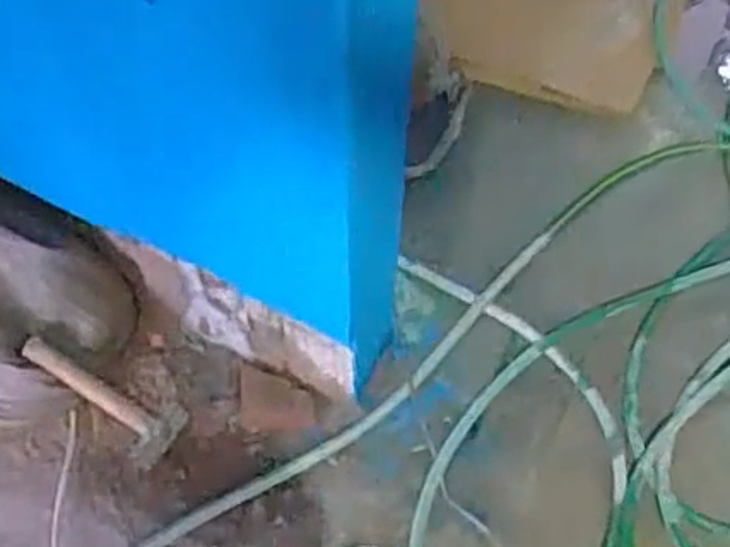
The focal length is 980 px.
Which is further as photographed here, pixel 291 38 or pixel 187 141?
pixel 187 141

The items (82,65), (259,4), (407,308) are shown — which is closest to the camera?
(259,4)

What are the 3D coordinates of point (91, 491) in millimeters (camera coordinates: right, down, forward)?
(-394, 314, 1424)

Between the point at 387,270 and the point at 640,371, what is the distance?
0.492 meters

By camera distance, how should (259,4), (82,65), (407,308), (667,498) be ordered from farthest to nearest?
(407,308)
(667,498)
(82,65)
(259,4)

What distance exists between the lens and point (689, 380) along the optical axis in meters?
1.512

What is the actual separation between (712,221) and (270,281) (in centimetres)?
84.5

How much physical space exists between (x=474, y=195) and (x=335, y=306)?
2.570 feet

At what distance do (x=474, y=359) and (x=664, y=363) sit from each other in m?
0.297

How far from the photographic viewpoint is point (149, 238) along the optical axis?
1.457 meters

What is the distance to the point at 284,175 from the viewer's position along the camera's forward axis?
1.276 meters

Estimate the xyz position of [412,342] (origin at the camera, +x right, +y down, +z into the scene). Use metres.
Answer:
(0.077, 0.111, 1.574)

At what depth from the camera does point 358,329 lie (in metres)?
1.335

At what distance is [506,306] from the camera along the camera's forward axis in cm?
158.2

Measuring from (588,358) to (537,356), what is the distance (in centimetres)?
8.0

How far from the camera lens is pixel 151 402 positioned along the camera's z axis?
1.436 m

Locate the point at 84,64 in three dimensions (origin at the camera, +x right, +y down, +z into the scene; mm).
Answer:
(-366, -274, 1291)

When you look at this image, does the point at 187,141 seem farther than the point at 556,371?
No

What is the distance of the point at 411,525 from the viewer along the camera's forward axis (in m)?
1.401

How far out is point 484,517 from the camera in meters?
1.413

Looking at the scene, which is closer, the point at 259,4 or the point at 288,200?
the point at 259,4

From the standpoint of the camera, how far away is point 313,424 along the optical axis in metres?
1.476

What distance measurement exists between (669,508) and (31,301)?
0.958 meters
